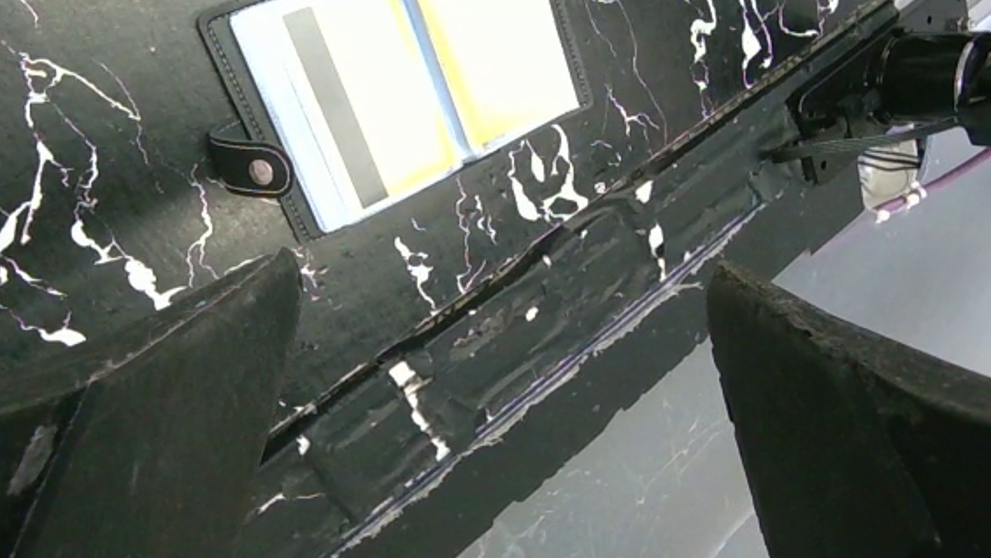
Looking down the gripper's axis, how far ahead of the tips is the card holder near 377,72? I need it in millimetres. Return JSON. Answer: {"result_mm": 138}
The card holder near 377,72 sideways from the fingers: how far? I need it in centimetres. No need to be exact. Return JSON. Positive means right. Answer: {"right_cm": -5}
